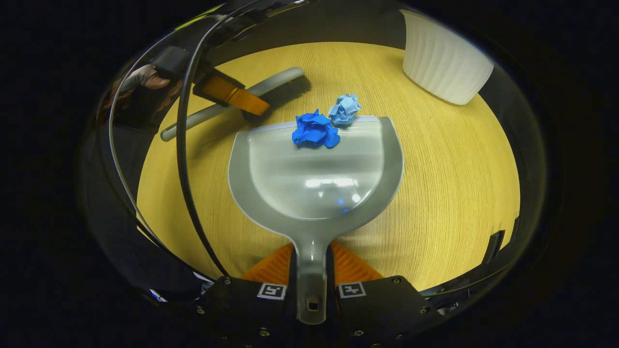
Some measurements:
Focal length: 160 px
Prompt: How far into the scene is the spot at pixel <301, 83>, counting from the camera? (in cm)
Response: 24.7

Prompt: Which one is closer to the lens, the spot at pixel <244, 256> or the spot at pixel <277, 65>, in this image?
Response: spot at pixel <244, 256>

Prompt: What depth would a depth sensor at the camera report for the spot at pixel <389, 147>? (in cm)
Response: 16.1

Prompt: Which is nearer in depth, the spot at pixel <381, 199> or the spot at pixel <257, 182>?
Response: spot at pixel <381, 199>

Prompt: How far into the scene is the spot at pixel <399, 210>, counting from the camera? (in cm)
Response: 16.5

Prompt: How far is the spot at pixel <381, 199> from the spot at pixel <389, 147>? (in cm)
Response: 7.1

